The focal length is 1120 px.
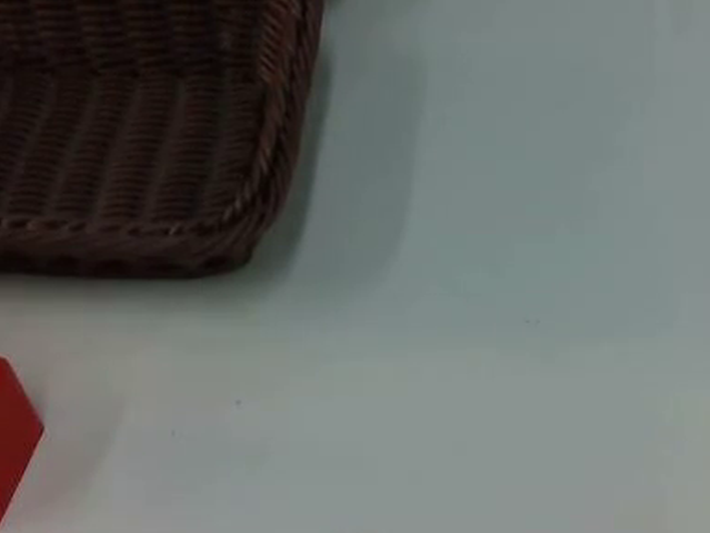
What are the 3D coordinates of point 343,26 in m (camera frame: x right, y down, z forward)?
(-0.006, -0.134, 0.635)

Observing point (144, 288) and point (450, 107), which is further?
point (450, 107)

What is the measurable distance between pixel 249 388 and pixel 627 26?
0.993ft

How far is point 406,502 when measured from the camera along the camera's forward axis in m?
0.431

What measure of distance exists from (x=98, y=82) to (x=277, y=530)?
0.906 ft

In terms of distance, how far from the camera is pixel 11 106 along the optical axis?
1.928 feet

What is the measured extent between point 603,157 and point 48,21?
0.290m

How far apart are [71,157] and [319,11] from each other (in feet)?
0.456

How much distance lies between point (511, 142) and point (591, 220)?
6.5cm

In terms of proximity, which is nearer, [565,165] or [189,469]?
[189,469]

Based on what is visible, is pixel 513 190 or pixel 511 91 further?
pixel 511 91

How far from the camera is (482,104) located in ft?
1.913

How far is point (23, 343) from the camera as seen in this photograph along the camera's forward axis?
50.1 cm

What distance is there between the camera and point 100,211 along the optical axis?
53.3 centimetres

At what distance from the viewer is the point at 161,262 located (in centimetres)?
48.8

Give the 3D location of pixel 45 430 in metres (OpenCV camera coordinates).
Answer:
(-0.126, 0.067, 0.469)

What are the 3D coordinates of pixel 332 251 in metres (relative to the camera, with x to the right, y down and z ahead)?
(-0.010, -0.007, 0.523)

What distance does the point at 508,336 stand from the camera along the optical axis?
481 millimetres

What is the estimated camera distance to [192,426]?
46.4 centimetres

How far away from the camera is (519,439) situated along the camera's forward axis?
0.445m

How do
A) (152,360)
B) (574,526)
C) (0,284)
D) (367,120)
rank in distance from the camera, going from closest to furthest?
(574,526) → (152,360) → (0,284) → (367,120)

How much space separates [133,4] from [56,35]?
0.046 metres

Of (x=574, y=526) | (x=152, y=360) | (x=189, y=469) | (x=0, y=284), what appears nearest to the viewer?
(x=574, y=526)
